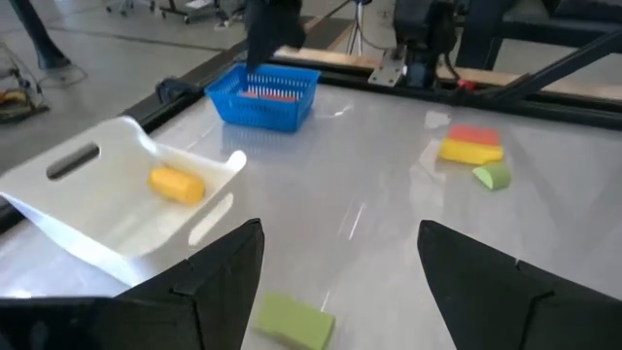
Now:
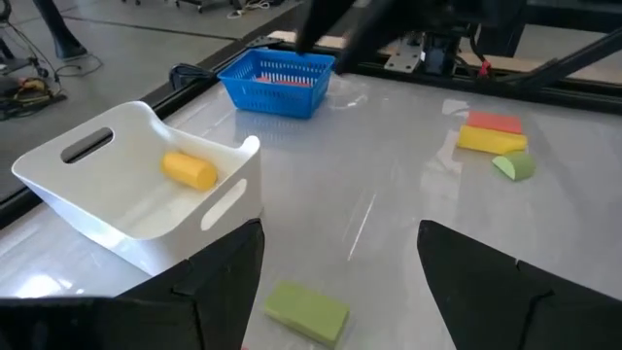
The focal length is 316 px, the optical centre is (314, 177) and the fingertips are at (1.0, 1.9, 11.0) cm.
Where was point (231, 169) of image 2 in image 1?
[219, 184]
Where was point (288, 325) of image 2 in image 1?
[275, 337]
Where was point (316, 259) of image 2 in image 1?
[304, 269]
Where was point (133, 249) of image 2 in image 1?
[120, 265]
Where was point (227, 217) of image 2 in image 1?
[215, 230]
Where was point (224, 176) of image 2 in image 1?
[212, 191]
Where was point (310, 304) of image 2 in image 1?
[297, 315]
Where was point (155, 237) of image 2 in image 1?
[143, 253]
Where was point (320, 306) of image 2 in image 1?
[307, 316]
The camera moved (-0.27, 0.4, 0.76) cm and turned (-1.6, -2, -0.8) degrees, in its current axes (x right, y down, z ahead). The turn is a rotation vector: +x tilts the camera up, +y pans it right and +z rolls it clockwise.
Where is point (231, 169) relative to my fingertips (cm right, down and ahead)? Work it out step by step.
Match in image 1: (219, 184)
Lens distortion: small
With the camera's turn undone = (219, 184) rotated by (1.6, 2, 0.8) degrees = (231, 174)
Parallax in y = 174 - 169 = 5 px, too small to triangulate
Depth: about 34.3 cm
Right of the camera = (x - centre x) * depth / focal length = (231 - 314) * 34.3 / 316 = -9.0 cm
Down from the camera = (y - centre y) * depth / focal length = (169 - 177) * 34.3 / 316 = -0.9 cm
From the fingertips = (right, down, depth) - fingertips = (-9.0, -0.9, 34.3) - (1.0, 1.9, 11.0) = (-10.0, -2.8, 23.3) cm
Between the fingers? no
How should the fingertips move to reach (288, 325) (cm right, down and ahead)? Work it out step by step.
Match in image 1: (275, 337)
Lens distortion: small
With the camera's turn undone = (275, 337) rotated by (1.6, 2, 0.8) degrees = (284, 325)
Parallax in x = 284 - 288 = -4 px, too small to triangulate
Depth: about 24.3 cm
Right of the camera = (x - centre x) * depth / focal length = (288 - 314) * 24.3 / 316 = -2.0 cm
Down from the camera = (y - centre y) * depth / focal length = (325 - 177) * 24.3 / 316 = 11.4 cm
From the fingertips = (right, down, depth) - fingertips = (-2.0, 11.4, 24.3) - (1.0, 1.9, 11.0) = (-3.0, 9.5, 13.3) cm
Between the fingers? no
